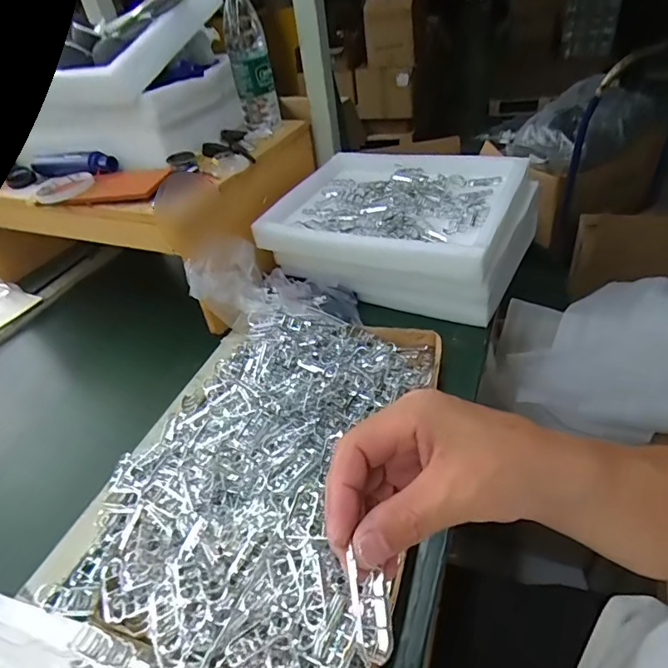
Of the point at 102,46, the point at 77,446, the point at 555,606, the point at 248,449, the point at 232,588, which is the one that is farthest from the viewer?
the point at 77,446

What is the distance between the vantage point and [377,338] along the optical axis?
0.643m

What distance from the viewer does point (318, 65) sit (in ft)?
2.774

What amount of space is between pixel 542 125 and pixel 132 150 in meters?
1.509

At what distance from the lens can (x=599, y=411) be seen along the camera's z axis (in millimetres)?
804

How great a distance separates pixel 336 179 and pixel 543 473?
72.2 cm

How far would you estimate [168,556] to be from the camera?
0.427 meters

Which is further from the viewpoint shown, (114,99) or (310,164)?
(310,164)

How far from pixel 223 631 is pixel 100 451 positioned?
0.684 meters

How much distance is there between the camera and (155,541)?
1.458 ft

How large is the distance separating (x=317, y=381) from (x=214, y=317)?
24.5cm

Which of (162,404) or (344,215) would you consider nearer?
(344,215)

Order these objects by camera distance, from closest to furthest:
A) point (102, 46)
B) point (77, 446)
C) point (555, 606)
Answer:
point (555, 606) < point (102, 46) < point (77, 446)

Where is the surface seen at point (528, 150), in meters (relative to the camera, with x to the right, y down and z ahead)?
(0.739, -0.698, 1.827)

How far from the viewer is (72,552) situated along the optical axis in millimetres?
492

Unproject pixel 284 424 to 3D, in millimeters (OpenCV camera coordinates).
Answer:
(-51, 94, 497)

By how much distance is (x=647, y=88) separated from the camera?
1509 millimetres

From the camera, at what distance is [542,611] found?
1.828ft

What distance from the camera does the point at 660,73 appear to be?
1463 mm

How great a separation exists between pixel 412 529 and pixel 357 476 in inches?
1.40

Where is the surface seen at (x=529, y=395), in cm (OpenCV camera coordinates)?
(34.6, 10.8, 84.8)

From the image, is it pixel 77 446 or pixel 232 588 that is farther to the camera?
pixel 77 446

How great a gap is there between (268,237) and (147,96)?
0.254 meters
